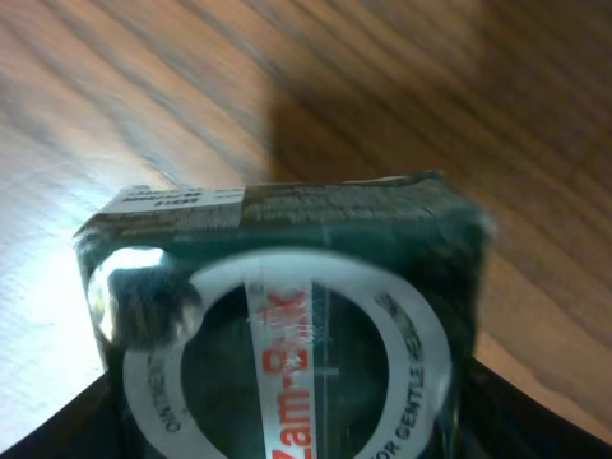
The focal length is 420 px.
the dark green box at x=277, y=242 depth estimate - 0.07 m
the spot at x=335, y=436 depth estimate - 0.08 m
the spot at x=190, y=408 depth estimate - 0.07 m
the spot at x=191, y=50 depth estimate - 0.12 m
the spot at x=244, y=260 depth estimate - 0.07 m
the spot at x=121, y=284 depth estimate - 0.06 m
